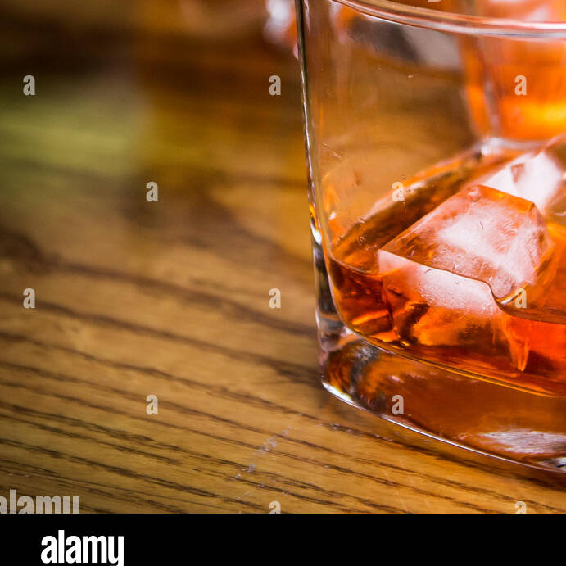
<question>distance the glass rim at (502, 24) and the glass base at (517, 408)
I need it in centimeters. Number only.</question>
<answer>7.0</answer>
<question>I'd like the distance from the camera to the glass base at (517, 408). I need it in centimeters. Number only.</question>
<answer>31.9</answer>
